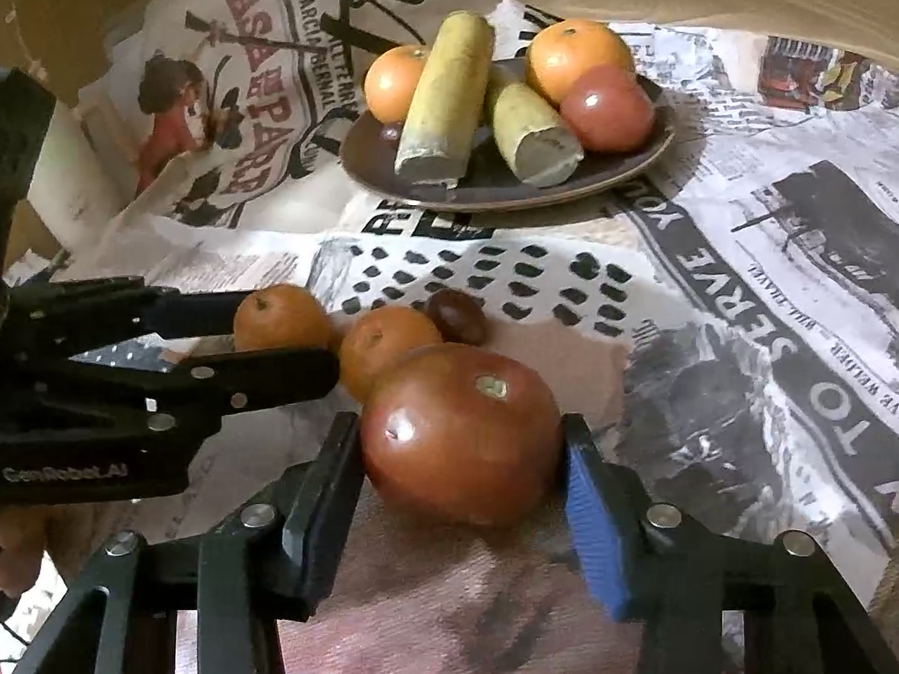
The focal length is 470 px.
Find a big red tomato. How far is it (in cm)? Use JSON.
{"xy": [462, 433], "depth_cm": 9.6}
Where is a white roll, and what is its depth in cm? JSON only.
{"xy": [65, 172], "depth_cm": 30.4}
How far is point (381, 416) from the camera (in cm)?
10.4
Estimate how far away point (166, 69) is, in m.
0.332
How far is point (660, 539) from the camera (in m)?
0.066
